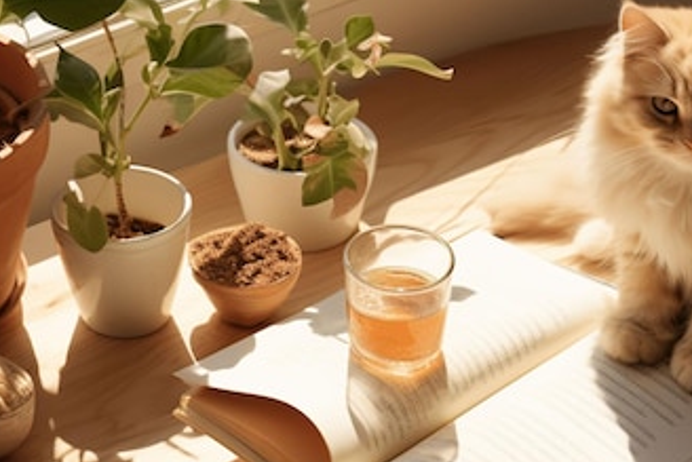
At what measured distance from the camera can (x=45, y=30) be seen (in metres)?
1.49

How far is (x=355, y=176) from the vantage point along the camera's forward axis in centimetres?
138

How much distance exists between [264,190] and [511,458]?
348 mm

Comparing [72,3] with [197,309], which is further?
[197,309]

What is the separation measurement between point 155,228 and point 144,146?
10.9 inches

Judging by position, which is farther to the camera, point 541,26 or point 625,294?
point 541,26

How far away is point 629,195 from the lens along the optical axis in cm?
128

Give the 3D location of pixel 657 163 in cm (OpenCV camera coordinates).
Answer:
(25, -5, 126)

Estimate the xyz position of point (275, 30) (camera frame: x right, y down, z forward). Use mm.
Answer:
(-69, -196, 1571)

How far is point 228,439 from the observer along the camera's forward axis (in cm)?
116

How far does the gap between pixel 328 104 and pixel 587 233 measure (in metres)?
0.25

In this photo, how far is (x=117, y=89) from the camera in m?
1.26

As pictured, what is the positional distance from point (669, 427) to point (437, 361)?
181 mm

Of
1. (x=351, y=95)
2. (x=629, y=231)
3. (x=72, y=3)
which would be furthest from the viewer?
(x=351, y=95)

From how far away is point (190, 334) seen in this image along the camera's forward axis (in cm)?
131

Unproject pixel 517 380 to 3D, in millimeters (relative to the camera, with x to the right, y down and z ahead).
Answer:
(134, 116, 1231)

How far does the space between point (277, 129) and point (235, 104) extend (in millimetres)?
264

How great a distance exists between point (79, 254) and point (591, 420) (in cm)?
42

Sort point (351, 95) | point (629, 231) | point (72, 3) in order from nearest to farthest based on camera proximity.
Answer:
point (72, 3) → point (629, 231) → point (351, 95)

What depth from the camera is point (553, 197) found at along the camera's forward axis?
1413 millimetres

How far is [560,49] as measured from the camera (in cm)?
168

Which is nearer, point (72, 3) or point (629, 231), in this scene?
point (72, 3)
